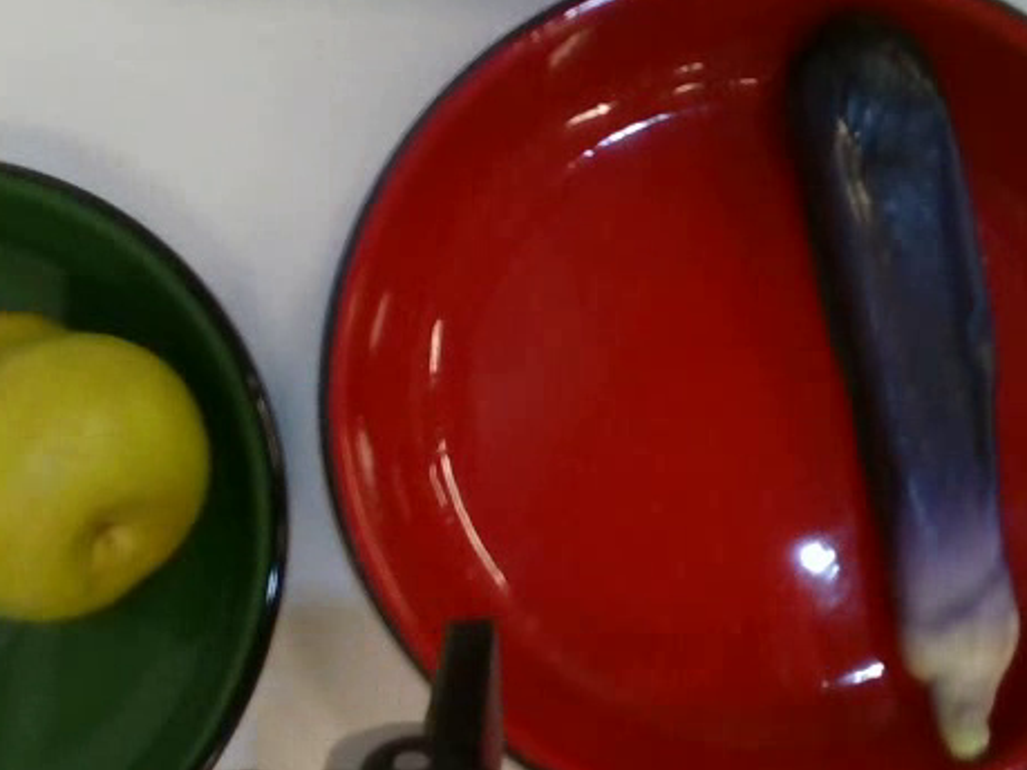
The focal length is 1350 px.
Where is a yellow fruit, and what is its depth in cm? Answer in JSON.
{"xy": [48, 475], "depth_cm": 34.5}
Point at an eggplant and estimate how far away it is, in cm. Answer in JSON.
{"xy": [911, 352], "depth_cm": 36.6}
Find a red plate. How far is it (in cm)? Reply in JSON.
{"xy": [591, 374], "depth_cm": 39.6}
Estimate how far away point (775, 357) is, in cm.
39.4
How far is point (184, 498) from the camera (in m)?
0.373
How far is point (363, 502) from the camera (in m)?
0.365
